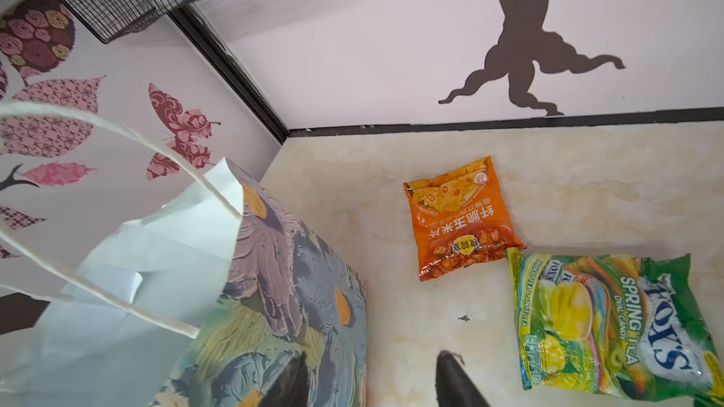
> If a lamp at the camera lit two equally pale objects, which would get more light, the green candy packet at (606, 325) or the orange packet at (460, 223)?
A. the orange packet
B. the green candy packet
B.
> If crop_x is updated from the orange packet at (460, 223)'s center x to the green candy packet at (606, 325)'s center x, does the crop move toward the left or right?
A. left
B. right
B.
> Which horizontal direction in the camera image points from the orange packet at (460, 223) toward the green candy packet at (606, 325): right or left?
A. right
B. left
A.
